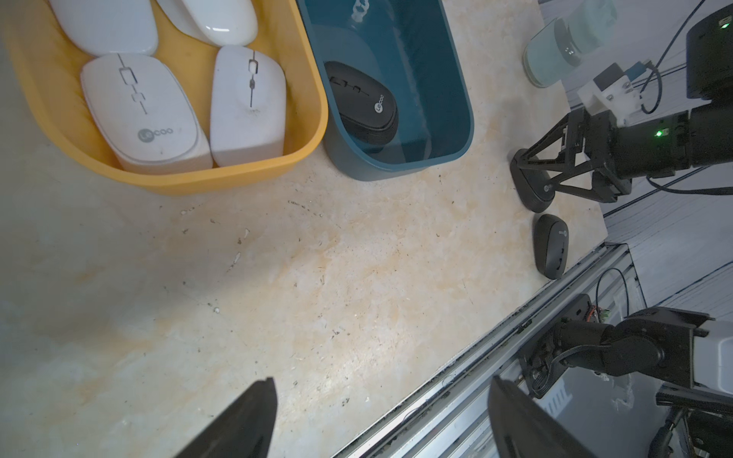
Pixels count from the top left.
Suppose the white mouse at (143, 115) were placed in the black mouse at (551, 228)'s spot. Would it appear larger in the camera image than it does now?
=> no
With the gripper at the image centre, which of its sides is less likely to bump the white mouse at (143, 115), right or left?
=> right
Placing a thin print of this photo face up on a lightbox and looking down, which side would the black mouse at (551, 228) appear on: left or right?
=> right
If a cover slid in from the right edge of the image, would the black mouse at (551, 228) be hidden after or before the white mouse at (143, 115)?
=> before
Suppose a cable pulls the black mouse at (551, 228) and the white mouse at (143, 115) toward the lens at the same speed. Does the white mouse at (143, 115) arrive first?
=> yes
